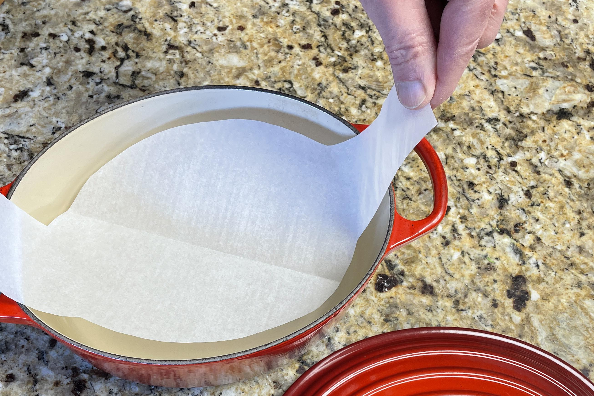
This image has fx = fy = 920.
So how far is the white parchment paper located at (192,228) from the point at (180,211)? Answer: 16 millimetres
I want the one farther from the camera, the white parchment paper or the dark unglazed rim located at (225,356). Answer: the white parchment paper
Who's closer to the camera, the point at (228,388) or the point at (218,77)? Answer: the point at (228,388)
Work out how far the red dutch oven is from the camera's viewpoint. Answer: 683 millimetres
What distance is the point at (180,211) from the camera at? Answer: 706 millimetres
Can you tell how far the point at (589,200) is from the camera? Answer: 700 millimetres
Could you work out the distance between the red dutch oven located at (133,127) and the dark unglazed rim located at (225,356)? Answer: 224 millimetres
